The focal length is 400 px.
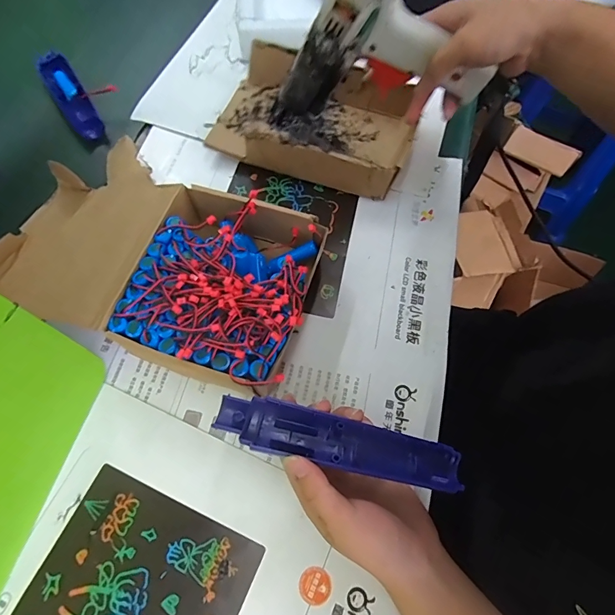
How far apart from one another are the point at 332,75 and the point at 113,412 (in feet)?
1.22

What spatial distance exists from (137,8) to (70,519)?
69.6cm

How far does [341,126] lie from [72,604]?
1.695 feet

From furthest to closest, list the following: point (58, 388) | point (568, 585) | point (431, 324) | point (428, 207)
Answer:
point (58, 388) > point (428, 207) > point (431, 324) > point (568, 585)

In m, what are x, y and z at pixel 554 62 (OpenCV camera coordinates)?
(0.204, -0.202, 0.332)

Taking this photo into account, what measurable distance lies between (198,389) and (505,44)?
385 millimetres

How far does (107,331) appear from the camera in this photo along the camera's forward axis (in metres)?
0.32

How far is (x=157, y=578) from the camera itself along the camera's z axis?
0.29 meters

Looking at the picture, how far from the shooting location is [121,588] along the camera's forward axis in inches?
11.37

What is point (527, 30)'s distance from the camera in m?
0.32

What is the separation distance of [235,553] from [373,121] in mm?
468

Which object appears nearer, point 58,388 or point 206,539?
point 206,539

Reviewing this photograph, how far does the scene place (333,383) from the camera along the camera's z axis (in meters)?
0.36

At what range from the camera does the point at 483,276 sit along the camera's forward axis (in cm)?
81.2

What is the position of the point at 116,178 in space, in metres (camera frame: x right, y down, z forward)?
(-0.206, -0.139, 0.434)

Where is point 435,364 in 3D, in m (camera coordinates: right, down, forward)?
(0.115, 0.052, 0.364)

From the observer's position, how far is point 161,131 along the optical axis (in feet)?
1.55

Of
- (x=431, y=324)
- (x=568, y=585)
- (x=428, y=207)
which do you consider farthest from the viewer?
(x=428, y=207)

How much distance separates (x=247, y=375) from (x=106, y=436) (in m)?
0.13

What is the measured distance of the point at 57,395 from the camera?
2.103 feet

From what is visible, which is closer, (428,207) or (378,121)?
(428,207)

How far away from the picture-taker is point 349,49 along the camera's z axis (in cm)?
36.7

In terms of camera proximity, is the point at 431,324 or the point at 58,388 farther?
the point at 58,388
